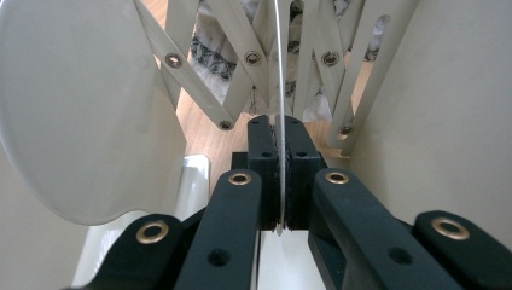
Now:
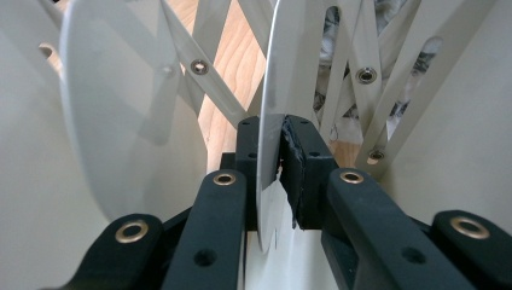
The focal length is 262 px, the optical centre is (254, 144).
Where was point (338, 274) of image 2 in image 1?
on the gripper
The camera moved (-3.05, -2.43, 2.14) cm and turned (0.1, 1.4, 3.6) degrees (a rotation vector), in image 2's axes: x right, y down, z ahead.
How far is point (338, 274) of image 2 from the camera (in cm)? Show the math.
Match in image 1: it moves with the camera, so can't triangulate
Estimated depth: about 6.9 cm
